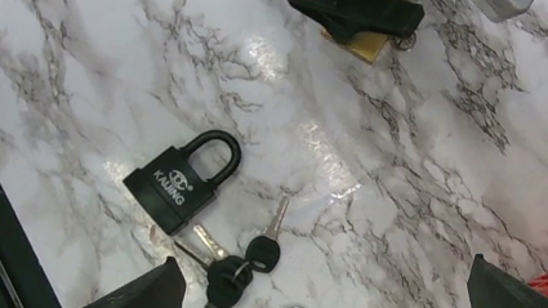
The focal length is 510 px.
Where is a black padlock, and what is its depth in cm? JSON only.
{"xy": [168, 188], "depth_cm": 38.5}
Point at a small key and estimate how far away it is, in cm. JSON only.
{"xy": [262, 253], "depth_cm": 40.2}
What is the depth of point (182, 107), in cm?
41.9
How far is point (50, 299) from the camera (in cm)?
40.4
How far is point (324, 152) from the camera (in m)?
0.419
